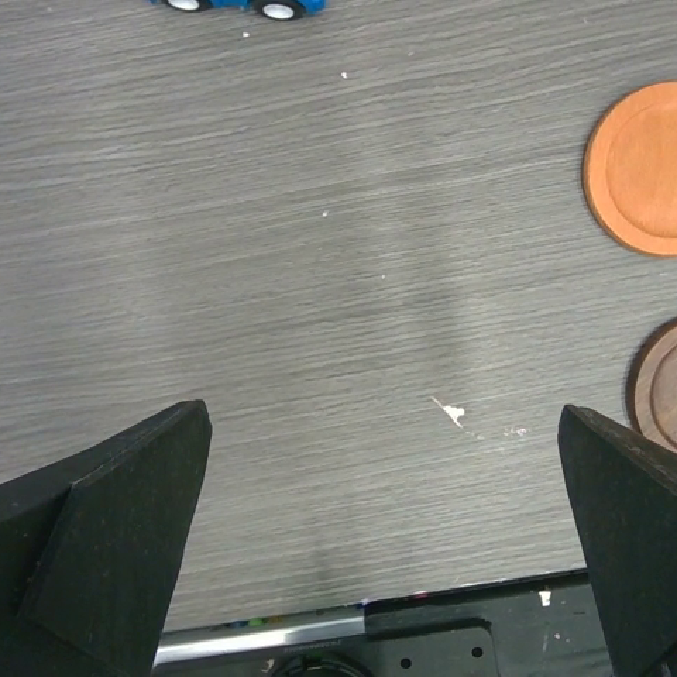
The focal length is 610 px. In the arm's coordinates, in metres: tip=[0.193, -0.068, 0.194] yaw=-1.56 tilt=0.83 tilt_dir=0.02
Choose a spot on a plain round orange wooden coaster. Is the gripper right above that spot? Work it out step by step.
Plain round orange wooden coaster: at (673, 151)
Going straight down, the gripper lands at: (389, 360)
Error right in the picture ≈ 0.148 m
Error up in the picture ≈ 0.110 m
Picture right, in the arm's axes = (cos(yaw), sin(yaw)) = (cos(-1.56), sin(-1.56)) = (0.011, -1.000)
Picture up, in the arm's axes = (-sin(yaw), cos(yaw)) = (1.000, 0.011)
Move = error right × picture right + error up × picture up = 0.148 × (0.011, -1.000) + 0.110 × (1.000, 0.011) = (0.112, -0.147) m
Target = tip + move = (0.193, -0.068) + (0.112, -0.147) = (0.305, -0.215) m
Distance to move = √(0.112² + (-0.147)²) = 0.185 m
Lined up (within 0.02 m)? 0.185 ≥ 0.02, so no
